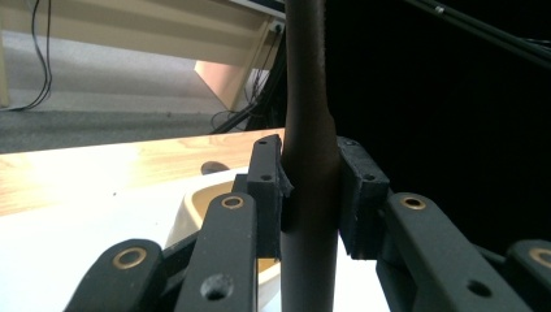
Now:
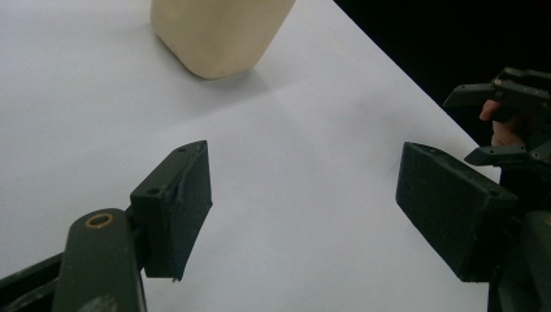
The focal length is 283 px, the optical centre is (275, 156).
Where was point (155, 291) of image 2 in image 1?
out of view
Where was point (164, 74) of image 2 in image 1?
out of view
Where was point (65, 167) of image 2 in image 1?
out of view
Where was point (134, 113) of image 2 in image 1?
out of view
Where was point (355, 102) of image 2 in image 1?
out of view
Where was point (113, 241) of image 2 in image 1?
on the gripper
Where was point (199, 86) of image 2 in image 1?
out of view
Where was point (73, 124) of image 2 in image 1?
out of view
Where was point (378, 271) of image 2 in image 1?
out of view
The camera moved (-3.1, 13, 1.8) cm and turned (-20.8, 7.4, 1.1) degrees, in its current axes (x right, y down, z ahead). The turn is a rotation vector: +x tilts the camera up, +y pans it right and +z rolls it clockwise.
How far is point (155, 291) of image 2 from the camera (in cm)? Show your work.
Match in image 1: out of view, so can't triangulate
Depth ≈ 14.4 cm
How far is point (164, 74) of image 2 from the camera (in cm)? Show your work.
Match in image 1: out of view, so can't triangulate
Depth ≈ 22.6 cm
